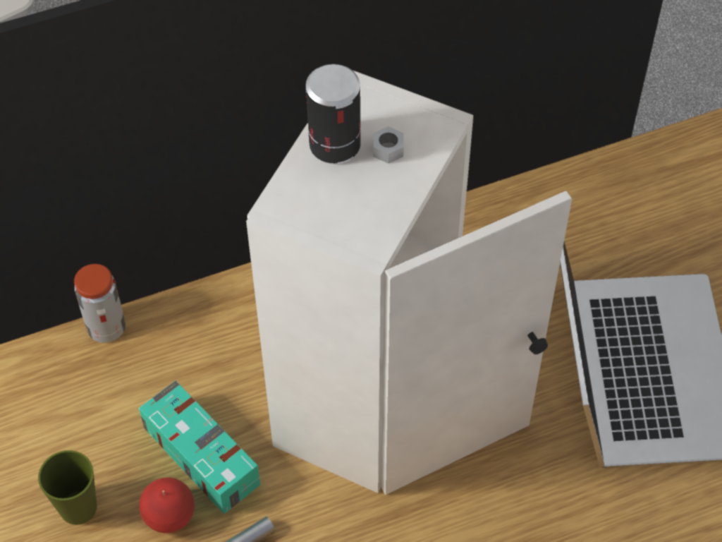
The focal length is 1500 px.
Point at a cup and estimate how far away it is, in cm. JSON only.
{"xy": [68, 483], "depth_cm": 229.3}
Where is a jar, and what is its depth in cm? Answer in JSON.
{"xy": [99, 303], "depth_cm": 236.5}
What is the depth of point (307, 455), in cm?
232.9
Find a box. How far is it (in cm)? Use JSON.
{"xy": [200, 447], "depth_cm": 228.6}
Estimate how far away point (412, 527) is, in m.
2.286
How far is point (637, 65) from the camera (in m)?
3.000
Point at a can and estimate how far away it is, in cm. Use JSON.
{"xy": [333, 113], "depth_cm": 181.7}
